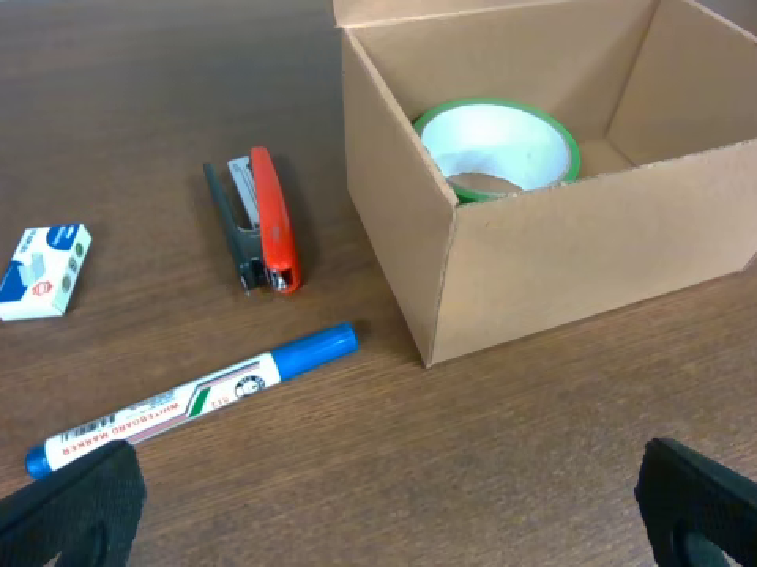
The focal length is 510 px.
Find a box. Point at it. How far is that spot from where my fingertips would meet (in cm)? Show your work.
Where the fingertips would meet: pixel (392, 465), depth ≈ 9.5 cm
Box: pixel (33, 293), depth ≈ 24.3 cm
Forward = object depth - fingertip depth = 24.3 - 9.5 = 14.8 cm
Right of the fingertips ≈ -17.3 cm
Down from the fingertips ≈ -2.9 cm
Straight-line distance = sqrt(forward^2 + right^2 + down^2) = sqrt(14.8^2 + (-17.3)^2 + (-2.9)^2) = 23.0 cm
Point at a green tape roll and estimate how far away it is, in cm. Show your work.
Position in the image: (492, 136)
Edges: (491, 175), (504, 100)
Apparent size = sqrt((504 - 491)^2 + (175 - 100)^2) = 76 px
Physical size ≈ 4.4 cm
Distance from the camera = focal length * physical size / apparent size = 510 * 4.4 / 76 = 29.5 cm
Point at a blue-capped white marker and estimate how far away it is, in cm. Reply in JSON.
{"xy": [215, 391], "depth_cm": 21.6}
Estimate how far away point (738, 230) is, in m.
0.249
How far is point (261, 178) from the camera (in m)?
0.288
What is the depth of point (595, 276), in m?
0.225
